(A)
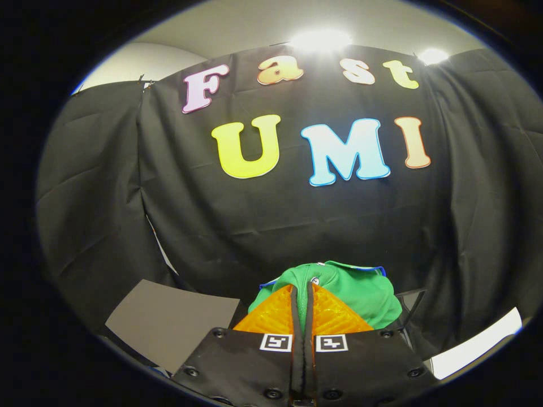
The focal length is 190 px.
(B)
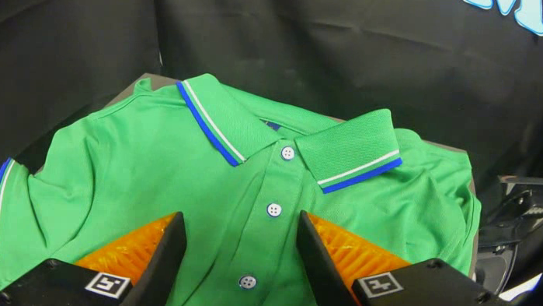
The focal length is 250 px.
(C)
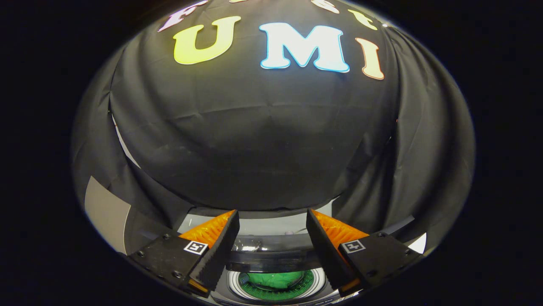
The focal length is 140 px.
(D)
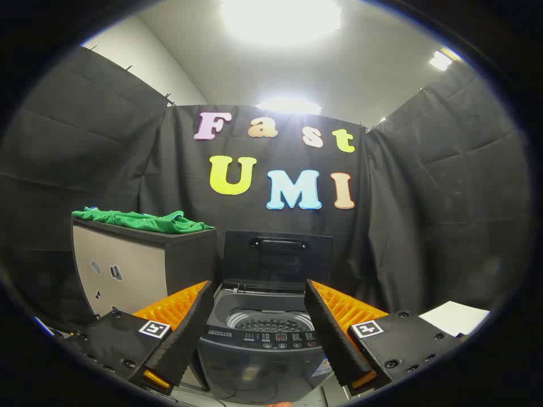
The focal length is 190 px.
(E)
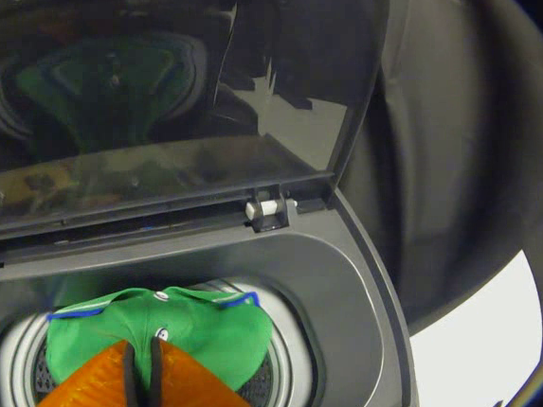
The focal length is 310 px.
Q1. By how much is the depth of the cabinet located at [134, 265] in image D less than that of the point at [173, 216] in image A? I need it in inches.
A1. 23.0

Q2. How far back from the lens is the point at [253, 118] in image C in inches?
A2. 22.2

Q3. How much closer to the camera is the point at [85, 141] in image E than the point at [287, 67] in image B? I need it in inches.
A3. 23.8

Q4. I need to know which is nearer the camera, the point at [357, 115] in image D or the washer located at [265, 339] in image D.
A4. washer located at [265, 339] in image D

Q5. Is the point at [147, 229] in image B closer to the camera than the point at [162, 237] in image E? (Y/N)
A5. Y

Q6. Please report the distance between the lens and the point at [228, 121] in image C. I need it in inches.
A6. 22.3

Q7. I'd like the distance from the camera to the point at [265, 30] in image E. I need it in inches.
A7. 5.6

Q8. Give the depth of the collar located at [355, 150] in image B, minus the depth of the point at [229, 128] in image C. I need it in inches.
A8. -16.0

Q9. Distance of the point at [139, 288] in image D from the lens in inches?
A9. 11.5

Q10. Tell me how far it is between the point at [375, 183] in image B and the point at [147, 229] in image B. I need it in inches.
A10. 6.3

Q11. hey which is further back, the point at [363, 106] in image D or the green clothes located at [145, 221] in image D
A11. point at [363, 106] in image D

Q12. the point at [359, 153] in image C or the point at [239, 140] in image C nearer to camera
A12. point at [239, 140] in image C

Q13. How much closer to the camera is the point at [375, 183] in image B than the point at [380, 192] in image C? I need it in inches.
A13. 17.3

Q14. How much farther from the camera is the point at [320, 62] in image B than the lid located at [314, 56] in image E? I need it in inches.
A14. 21.2

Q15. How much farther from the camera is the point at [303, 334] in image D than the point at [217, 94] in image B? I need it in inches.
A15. 5.8

